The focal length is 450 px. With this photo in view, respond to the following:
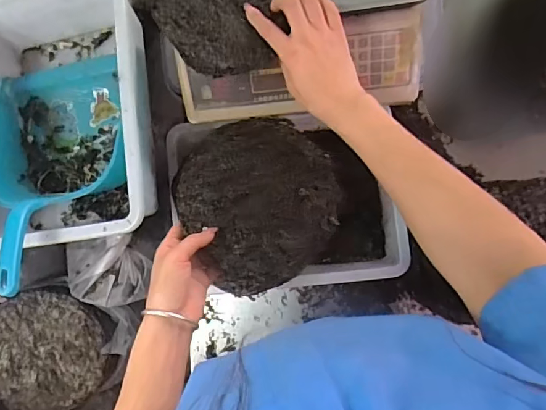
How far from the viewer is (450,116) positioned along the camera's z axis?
2.649 ft

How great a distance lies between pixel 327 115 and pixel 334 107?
0.013 metres

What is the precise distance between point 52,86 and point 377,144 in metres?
0.512

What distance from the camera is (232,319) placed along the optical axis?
2.690ft

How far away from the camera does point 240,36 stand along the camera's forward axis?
52.4cm

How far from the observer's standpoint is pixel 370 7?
1.872ft

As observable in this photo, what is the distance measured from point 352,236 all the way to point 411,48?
309mm

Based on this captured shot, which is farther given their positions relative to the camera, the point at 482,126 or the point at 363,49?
the point at 482,126

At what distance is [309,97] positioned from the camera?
20.09 inches

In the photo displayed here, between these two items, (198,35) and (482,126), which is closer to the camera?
(198,35)

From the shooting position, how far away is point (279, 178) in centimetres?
56.0

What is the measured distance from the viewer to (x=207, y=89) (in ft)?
2.068

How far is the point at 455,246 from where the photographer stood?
0.410 m

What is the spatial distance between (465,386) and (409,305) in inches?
20.79

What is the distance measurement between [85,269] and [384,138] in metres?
0.488

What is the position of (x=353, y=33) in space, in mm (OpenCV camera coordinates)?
(104, -224, 596)

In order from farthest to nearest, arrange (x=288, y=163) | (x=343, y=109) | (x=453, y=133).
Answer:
(x=453, y=133)
(x=288, y=163)
(x=343, y=109)

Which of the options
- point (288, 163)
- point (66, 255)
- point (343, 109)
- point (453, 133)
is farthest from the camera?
point (453, 133)

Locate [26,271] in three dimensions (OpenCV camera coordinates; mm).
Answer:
(-392, 106, 704)

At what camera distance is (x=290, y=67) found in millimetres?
509

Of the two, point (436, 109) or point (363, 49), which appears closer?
point (363, 49)

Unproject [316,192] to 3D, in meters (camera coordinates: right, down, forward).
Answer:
(0.055, -0.016, 0.572)

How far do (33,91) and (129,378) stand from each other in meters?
0.490
